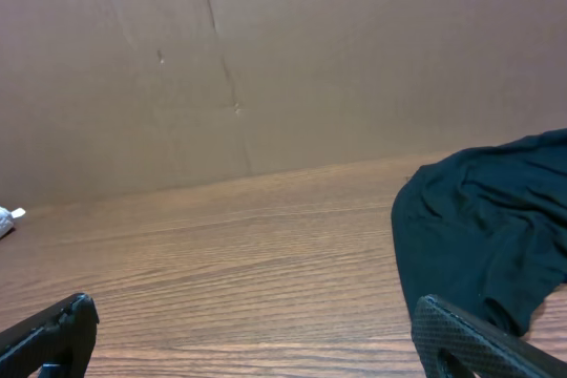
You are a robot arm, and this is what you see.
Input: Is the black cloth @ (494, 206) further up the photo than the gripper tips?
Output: yes
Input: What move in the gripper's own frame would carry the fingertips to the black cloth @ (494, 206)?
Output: 28.1cm right, 11.5cm down, 28.4cm forward
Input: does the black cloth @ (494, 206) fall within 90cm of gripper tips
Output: yes
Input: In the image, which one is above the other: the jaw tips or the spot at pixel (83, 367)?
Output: the jaw tips
